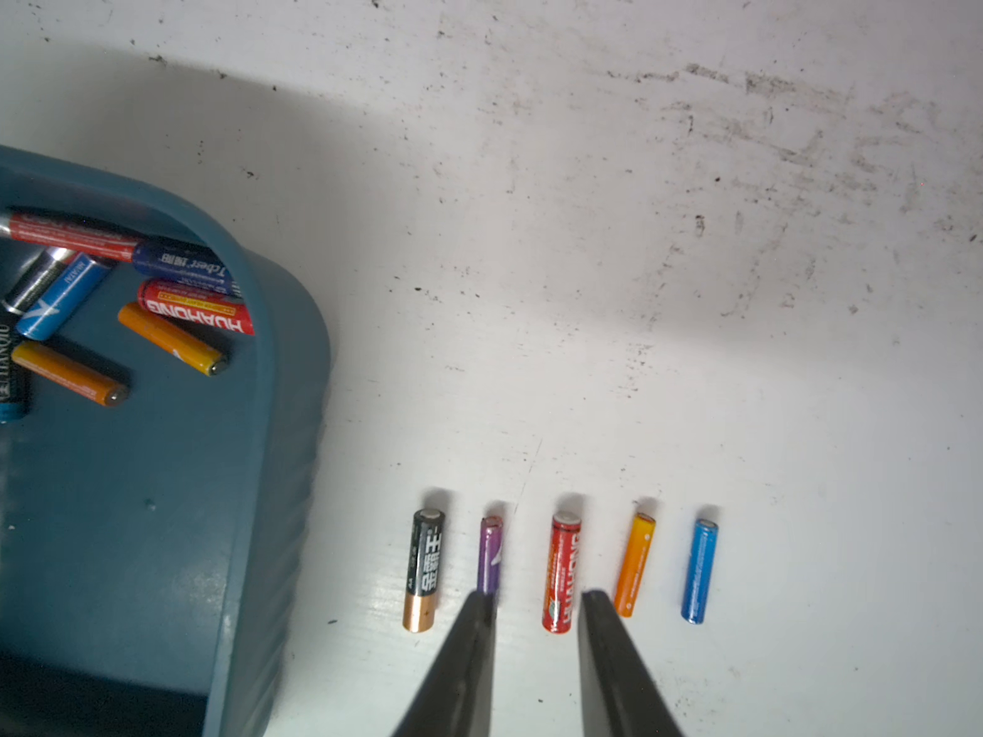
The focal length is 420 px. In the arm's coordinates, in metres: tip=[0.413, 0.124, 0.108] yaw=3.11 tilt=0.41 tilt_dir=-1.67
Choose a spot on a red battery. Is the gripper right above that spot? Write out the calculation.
Red battery: at (565, 524)
Spot straight below the gripper: (522, 481)
Gap right in the image: about 0.018 m
Gap up in the image: about -0.014 m
Image right, in the arm's axes = (cos(yaw), sin(yaw)) = (cos(3.11), sin(3.11)) = (-1.000, 0.032)
Image up, in the arm's axes = (-sin(yaw), cos(yaw)) = (-0.032, -1.000)
Move = gap right * image right + gap up * image up = 0.018 * (-1.000, 0.032) + (-0.014) * (-0.032, -1.000) = (-0.018, 0.015) m
Target = tip + move = (0.413, 0.124) + (-0.018, 0.015) = (0.395, 0.139) m
Length of the move = sqrt((-0.018)^2 + 0.015^2) = 0.023 m
Lined up (within 0.02 m)? 0.023 >= 0.02, so no
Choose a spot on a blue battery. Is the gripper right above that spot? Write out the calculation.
Blue battery: at (707, 529)
Spot straight below the gripper: (522, 481)
Gap right in the image: about 0.083 m
Gap up in the image: about -0.017 m
Image right, in the arm's axes = (cos(yaw), sin(yaw)) = (cos(3.11), sin(3.11)) = (-1.000, 0.032)
Image up, in the arm's axes = (-sin(yaw), cos(yaw)) = (-0.032, -1.000)
Move = gap right * image right + gap up * image up = 0.083 * (-1.000, 0.032) + (-0.017) * (-0.032, -1.000) = (-0.082, 0.020) m
Target = tip + move = (0.413, 0.124) + (-0.082, 0.020) = (0.331, 0.144) m
Length of the move = sqrt((-0.082)^2 + 0.020^2) = 0.084 m
Lined up (within 0.02 m)? 0.084 >= 0.02, so no
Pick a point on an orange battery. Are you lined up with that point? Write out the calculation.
Orange battery: at (159, 330)
Spot straight below the gripper: (522, 481)
Gap right in the image: about -0.152 m
Gap up in the image: about 0.062 m
Image right, in the arm's axes = (cos(yaw), sin(yaw)) = (cos(3.11), sin(3.11)) = (-1.000, 0.032)
Image up, in the arm's axes = (-sin(yaw), cos(yaw)) = (-0.032, -1.000)
Move = gap right * image right + gap up * image up = -0.152 * (-1.000, 0.032) + 0.062 * (-0.032, -1.000) = (0.150, -0.067) m
Target = tip + move = (0.413, 0.124) + (0.150, -0.067) = (0.563, 0.057) m
Length of the move = sqrt(0.150^2 + (-0.067)^2) = 0.164 m
Lined up (within 0.02 m)? 0.164 >= 0.02, so no
